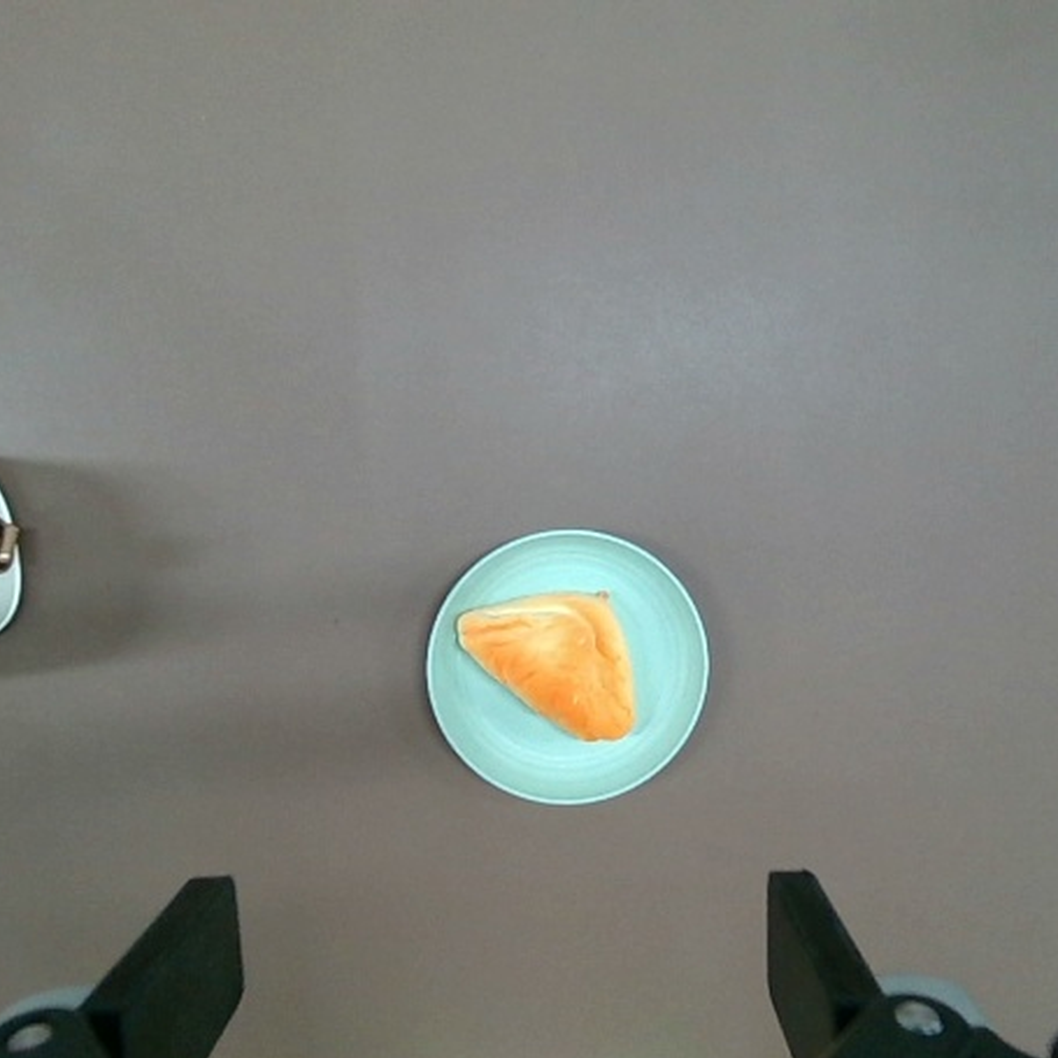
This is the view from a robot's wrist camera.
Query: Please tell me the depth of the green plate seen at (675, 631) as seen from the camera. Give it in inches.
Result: 25.6
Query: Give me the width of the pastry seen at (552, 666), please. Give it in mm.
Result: 93
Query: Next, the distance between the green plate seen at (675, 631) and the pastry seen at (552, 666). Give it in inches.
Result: 3.8
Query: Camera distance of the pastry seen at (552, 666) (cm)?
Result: 61.4
